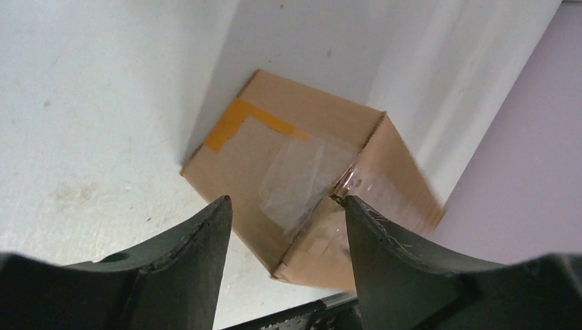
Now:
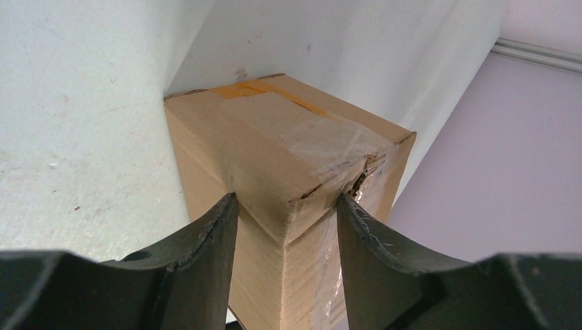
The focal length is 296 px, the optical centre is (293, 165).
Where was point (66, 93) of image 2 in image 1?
[129, 134]
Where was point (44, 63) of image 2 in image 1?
[112, 115]
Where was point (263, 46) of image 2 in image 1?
[283, 62]
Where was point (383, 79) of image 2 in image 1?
[419, 64]
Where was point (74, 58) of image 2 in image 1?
[131, 107]
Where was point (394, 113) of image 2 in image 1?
[438, 94]
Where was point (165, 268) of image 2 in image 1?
on the gripper
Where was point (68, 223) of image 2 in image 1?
[145, 231]
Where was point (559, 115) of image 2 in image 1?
out of view
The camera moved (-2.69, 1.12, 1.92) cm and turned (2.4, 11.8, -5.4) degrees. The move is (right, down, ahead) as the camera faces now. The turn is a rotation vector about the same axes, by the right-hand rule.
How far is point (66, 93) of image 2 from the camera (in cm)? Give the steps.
Match in image 1: (129, 134)
Lens distortion: small
With the camera's turn undone = (129, 134) rotated by (-2.4, -11.8, 5.4) degrees = (43, 122)
Shift in y = 122 − 93 = 29 px
Pixels from centre = 122 − 165 = -43 px
Depth = (focal length × move down − pixels from centre × move ahead) / shift = (296 × 1.12 − (-43) × 1.92) / 29 = (331.52 − (-82.56)) / 29 = 414.08 / 29 = 14.3 cm
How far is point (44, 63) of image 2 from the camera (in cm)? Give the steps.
Match in image 1: (112, 115)
Lens distortion: small
With the camera's turn undone = (112, 115) rotated by (-2.4, -11.8, 5.4) degrees = (23, 98)
Shift in y = 98 − 63 = 35 px
Pixels from centre = 98 − 165 = -67 px
Depth = (focal length × move down − pixels from centre × move ahead) / shift = (296 × 1.12 − (-67) × 1.92) / 35 = (331.52 − (-128.64)) / 35 = 460.16 / 35 = 13.1 cm
